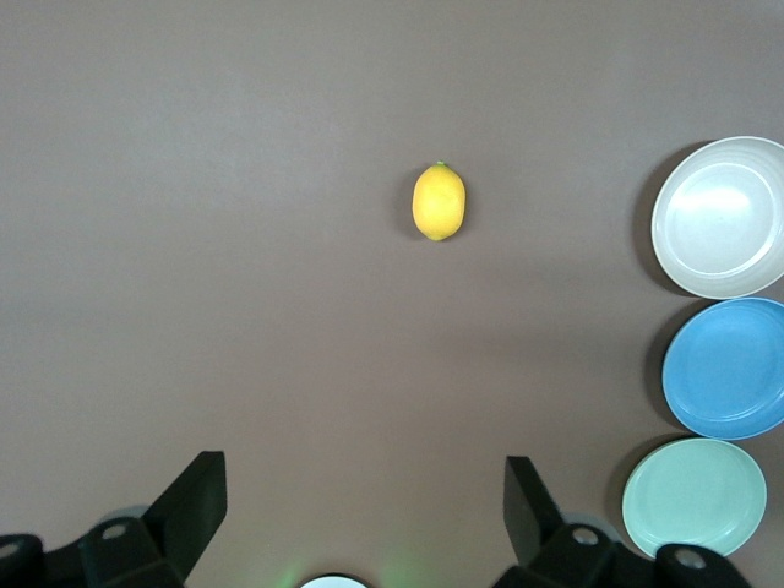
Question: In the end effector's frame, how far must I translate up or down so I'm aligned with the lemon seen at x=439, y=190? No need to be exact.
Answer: Up 15 cm

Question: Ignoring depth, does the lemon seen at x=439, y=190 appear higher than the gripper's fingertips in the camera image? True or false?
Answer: True

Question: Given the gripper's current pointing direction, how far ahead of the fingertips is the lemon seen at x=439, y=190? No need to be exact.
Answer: Around 39 cm

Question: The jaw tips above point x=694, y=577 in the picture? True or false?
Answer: True

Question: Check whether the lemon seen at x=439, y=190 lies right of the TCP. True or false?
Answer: True

